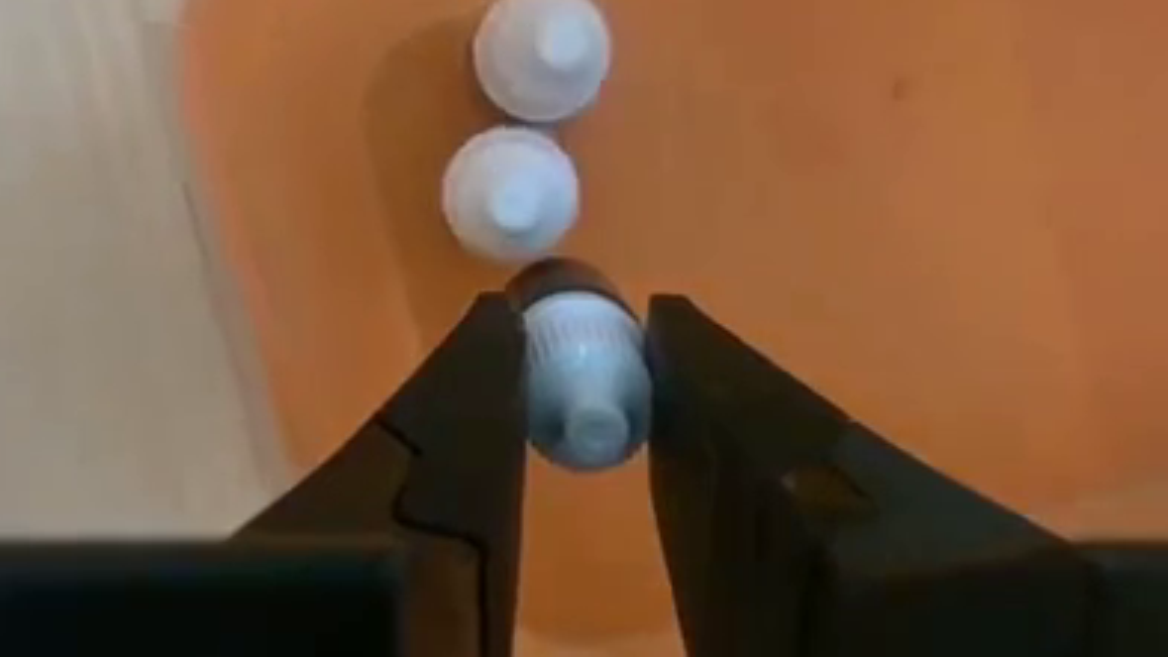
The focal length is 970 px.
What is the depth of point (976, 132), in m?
0.162
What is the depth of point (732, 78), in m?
0.159
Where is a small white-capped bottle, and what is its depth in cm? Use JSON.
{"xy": [542, 43], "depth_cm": 13.4}
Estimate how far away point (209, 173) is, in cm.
15.5
